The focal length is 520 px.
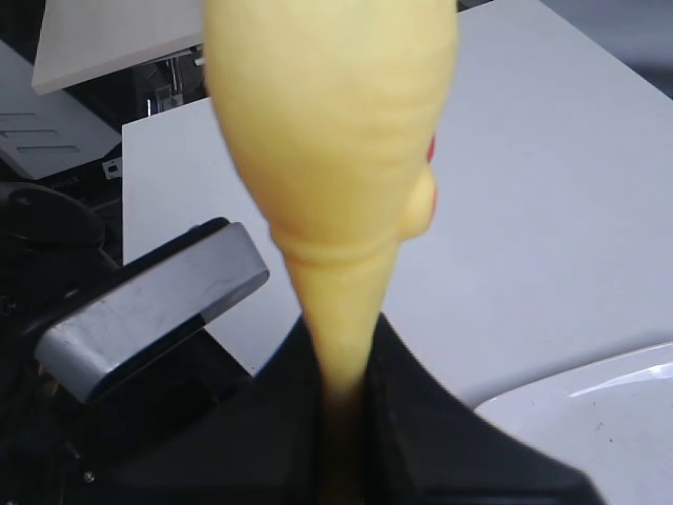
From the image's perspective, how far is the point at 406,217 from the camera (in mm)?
93

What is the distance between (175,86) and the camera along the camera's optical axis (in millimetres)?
2062

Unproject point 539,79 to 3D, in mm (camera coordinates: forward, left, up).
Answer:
(695, -272, 202)

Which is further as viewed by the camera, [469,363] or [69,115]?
[69,115]

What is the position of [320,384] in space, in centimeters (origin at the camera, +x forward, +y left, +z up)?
(8.3, 0.2, -2.4)

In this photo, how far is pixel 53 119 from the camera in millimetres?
1699

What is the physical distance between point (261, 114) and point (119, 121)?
1.923m

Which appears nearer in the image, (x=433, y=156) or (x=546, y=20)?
(x=433, y=156)

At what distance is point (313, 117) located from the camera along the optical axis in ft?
0.237

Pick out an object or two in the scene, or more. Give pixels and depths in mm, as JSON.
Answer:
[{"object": "plate", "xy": [599, 422], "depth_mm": 409}]

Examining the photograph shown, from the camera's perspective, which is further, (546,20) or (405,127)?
(546,20)

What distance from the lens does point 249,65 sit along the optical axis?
70 mm

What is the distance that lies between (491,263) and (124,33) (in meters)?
0.928

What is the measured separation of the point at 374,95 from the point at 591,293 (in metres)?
0.480

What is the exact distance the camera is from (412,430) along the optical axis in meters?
0.068

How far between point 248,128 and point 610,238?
0.529m

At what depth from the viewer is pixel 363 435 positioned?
67 millimetres

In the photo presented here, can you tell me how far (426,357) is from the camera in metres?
0.478
